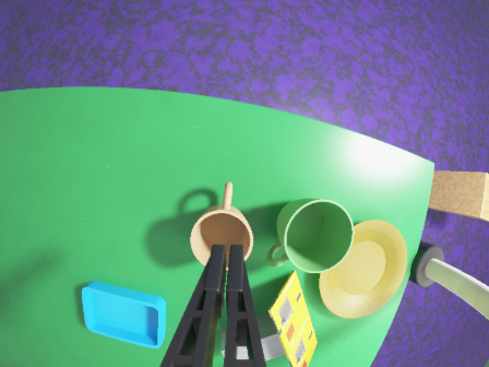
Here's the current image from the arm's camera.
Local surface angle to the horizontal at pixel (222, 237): 0°
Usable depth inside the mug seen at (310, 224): 7.8 cm
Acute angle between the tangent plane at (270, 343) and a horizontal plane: 1°
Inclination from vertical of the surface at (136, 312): 90°
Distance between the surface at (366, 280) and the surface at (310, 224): 15.8 cm
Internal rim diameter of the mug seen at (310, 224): 8.7 cm
